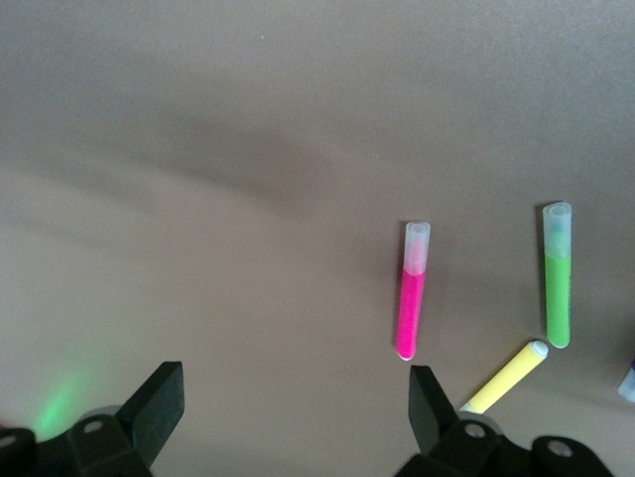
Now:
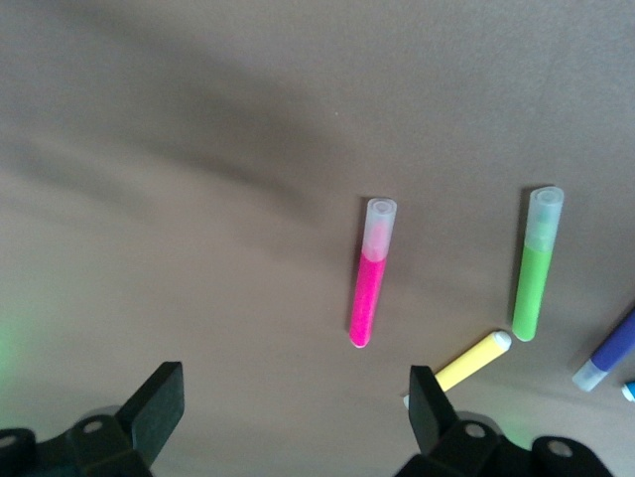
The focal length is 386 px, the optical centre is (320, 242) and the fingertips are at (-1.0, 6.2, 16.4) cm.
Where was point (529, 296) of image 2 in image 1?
[557, 303]
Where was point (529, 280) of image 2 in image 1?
[555, 288]
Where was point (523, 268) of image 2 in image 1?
[547, 277]
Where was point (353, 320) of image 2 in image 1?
[399, 334]
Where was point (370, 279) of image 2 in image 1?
[412, 292]
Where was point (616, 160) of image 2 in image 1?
[612, 177]
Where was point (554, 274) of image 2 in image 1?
[577, 280]
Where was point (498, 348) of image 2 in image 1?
[536, 357]
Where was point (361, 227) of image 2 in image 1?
[402, 247]
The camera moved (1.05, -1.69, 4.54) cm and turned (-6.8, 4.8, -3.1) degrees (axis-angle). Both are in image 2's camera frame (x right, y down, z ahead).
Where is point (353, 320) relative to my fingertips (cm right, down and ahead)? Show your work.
Same point in image 1: (399, 334)
Lens distortion: small
Without the rotation = (399, 334) rotated by (6.8, -4.8, 3.1) degrees = (361, 289)
Shift in y = 289 - 320 = -31 px
Pixels from centre = 289 - 242 = 47 px
Depth = (focal length × move down - pixels from centre × move ahead) / shift = (386 × (-1.69) - 47 × 4.54) / (-31) = (-652.34 - 213.38) / (-31) = -865.72 / (-31) = 27.9 cm
Right of the camera = (x - centre x) × depth / focal length = (353 - 320) × 27.9 / 386 = 2.4 cm
Down from the camera = (y - centre y) × depth / focal length = (320 - 242) × 27.9 / 386 = 5.6 cm
Offset = (right, down, depth) - fingertips = (2.4, 5.6, 27.9) - (-1.0, 6.2, 16.4) = (3.4, -0.6, 11.5) cm
Would closing now pinch that exact spot? no
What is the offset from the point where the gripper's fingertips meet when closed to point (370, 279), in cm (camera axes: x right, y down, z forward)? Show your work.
Same point in image 1: (412, 292)
Lens distortion: small
Without the rotation = (412, 292) rotated by (6.8, -4.8, 3.1) degrees = (376, 249)
Shift in y = 249 - 279 = -30 px
Pixels from centre = 249 - 242 = 7 px
Depth = (focal length × move down - pixels from centre × move ahead) / shift = (386 × (-1.69) - 7 × 4.54) / (-30) = (-652.34 - 31.78) / (-30) = -684.12 / (-30) = 22.8 cm
Right of the camera = (x - centre x) × depth / focal length = (370 - 320) × 22.8 / 386 = 3.0 cm
Down from the camera = (y - centre y) × depth / focal length = (279 - 242) × 22.8 / 386 = 2.2 cm
Offset = (right, down, depth) - fingertips = (3.0, 2.2, 22.8) - (-1.0, 6.2, 16.4) = (4.0, -4.0, 6.4) cm
Would closing now pinch that exact spot? no
